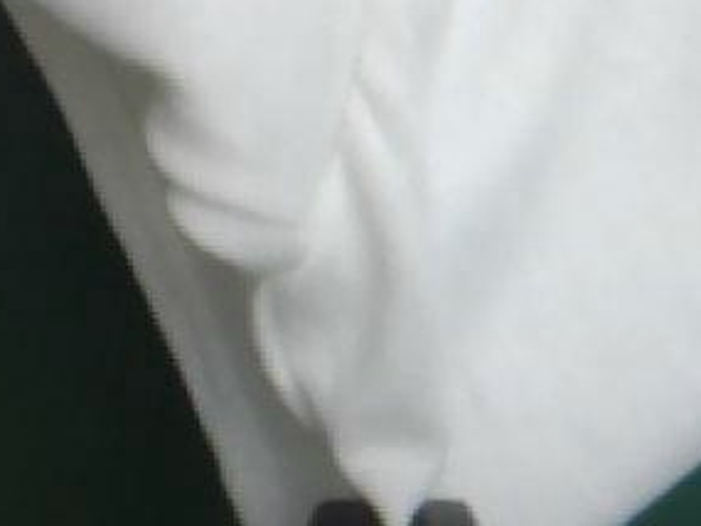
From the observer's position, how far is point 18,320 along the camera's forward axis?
0.152 meters

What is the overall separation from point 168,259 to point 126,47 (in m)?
0.025

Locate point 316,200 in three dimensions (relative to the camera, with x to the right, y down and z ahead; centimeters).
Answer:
(-0.4, -0.7, 13.5)

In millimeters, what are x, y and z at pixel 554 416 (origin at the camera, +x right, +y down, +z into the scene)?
(25, 19, 145)

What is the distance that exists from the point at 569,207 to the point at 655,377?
2.4 centimetres

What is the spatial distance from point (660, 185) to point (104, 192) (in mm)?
68

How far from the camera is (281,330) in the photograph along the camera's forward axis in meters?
0.135

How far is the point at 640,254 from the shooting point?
0.489 ft

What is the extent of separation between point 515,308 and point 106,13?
57 millimetres

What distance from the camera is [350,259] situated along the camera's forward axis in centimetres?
13.5

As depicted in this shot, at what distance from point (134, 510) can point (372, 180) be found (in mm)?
56

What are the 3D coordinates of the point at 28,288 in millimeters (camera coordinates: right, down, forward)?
(-40, 3, 151)

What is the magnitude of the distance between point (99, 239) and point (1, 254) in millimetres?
12

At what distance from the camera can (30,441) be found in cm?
15.5

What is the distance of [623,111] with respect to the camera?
0.149m

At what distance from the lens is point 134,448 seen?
6.17 inches

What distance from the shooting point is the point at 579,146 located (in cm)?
14.7

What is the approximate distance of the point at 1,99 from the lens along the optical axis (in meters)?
0.147
